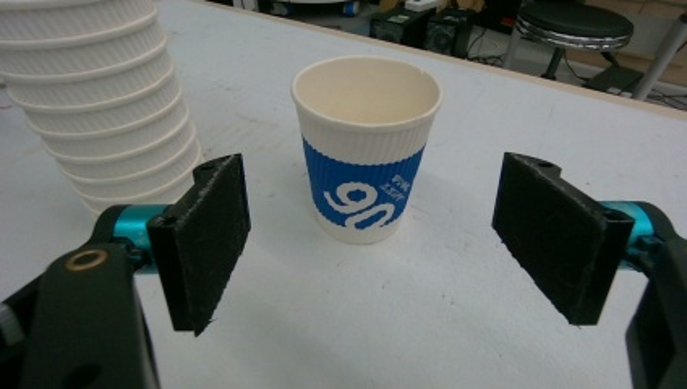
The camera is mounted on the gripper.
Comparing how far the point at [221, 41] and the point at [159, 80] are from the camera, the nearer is the point at [159, 80].
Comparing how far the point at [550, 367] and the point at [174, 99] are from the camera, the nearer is the point at [550, 367].
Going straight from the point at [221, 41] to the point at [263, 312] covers 42.9 cm.
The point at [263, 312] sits 18.3 cm from the camera.
